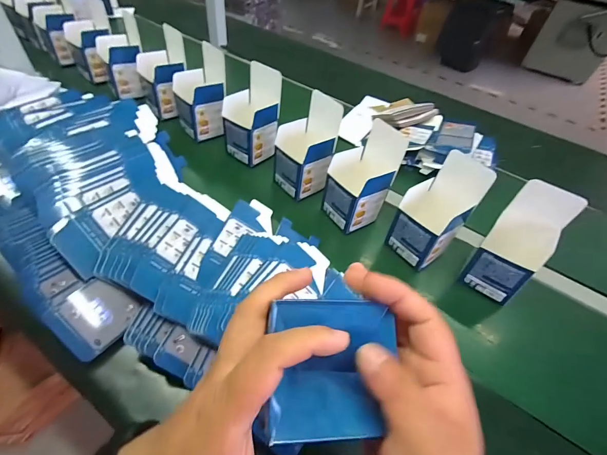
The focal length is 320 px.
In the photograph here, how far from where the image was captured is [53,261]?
0.43 meters

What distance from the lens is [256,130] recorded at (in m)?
0.65

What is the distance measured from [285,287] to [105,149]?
43.6cm

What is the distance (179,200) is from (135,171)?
3.12 inches

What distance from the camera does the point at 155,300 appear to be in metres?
0.40

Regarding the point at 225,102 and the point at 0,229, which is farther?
the point at 225,102

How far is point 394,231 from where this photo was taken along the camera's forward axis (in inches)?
22.45

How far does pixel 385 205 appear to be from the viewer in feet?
2.05

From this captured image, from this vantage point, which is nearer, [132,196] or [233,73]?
[132,196]

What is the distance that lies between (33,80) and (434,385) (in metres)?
0.86

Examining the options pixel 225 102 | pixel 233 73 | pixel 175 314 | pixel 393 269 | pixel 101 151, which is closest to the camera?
pixel 175 314

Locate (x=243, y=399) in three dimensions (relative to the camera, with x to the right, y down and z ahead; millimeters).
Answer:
(-32, 92, 171)

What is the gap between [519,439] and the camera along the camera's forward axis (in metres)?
0.40

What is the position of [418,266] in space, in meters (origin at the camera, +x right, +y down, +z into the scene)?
(0.200, 0.067, 0.556)

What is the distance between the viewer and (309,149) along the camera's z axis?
0.58 metres

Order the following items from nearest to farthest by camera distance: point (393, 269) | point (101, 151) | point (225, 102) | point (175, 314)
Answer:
point (175, 314)
point (101, 151)
point (393, 269)
point (225, 102)

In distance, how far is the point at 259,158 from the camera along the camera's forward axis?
70.4 centimetres

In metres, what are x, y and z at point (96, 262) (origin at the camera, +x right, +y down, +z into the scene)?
(-0.273, 0.046, 0.425)

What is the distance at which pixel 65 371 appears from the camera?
40.4cm

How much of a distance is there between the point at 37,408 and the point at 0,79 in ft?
2.64

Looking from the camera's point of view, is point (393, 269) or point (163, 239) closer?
point (163, 239)

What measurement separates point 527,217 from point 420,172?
278 mm

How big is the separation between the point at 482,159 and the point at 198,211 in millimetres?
643
